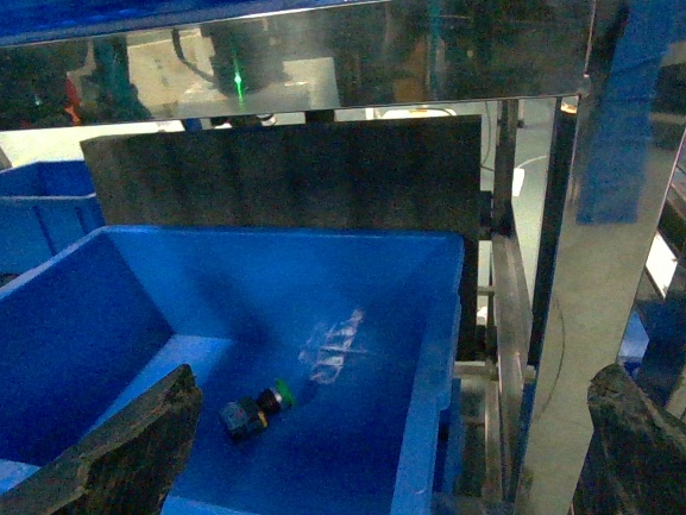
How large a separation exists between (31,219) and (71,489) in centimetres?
100.5

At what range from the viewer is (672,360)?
0.281m

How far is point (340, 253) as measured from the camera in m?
0.525

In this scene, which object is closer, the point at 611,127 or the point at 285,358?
the point at 611,127

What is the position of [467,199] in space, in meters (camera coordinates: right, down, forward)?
(0.124, -0.058, 0.478)

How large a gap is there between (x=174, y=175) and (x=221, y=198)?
6.5cm

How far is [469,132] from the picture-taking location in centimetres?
45.0

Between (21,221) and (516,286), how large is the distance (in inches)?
35.44

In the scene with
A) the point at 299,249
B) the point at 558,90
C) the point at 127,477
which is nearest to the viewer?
the point at 127,477

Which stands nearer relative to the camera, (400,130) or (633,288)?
(633,288)

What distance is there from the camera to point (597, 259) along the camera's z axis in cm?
20.6

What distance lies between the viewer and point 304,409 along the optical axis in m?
0.526

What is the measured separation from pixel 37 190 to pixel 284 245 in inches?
37.94

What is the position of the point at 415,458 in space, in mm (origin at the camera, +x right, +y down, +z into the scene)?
(40, 113, 263)

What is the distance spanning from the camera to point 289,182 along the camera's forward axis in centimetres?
52.9

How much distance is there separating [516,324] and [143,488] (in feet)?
2.017

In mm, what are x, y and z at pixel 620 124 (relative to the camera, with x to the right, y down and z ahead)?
(101, -49, 175)

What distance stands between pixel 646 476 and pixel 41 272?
60.4 centimetres

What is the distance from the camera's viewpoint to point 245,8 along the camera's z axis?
0.202 meters

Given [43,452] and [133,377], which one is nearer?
[43,452]

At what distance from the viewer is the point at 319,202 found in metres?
0.529

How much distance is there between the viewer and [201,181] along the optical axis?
56.5cm

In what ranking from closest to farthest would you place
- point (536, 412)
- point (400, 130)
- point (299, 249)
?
point (536, 412), point (400, 130), point (299, 249)
